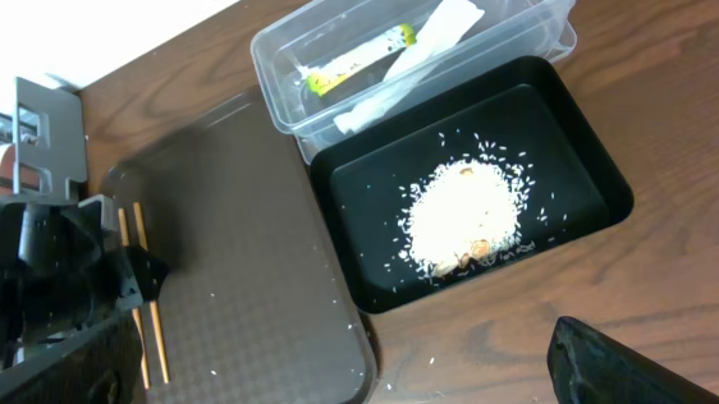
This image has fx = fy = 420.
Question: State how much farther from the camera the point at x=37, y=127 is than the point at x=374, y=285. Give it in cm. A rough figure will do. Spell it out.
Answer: ten centimetres

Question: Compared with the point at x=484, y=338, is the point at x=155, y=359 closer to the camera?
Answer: no

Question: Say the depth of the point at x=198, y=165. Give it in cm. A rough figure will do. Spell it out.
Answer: fifty-five centimetres

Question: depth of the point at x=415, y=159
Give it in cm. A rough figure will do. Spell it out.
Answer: forty-seven centimetres

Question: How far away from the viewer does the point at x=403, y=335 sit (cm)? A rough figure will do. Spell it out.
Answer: forty-three centimetres

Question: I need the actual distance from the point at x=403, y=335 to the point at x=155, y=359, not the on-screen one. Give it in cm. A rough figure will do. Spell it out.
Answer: thirty-one centimetres

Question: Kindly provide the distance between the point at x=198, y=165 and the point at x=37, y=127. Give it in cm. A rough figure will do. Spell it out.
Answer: twenty-four centimetres

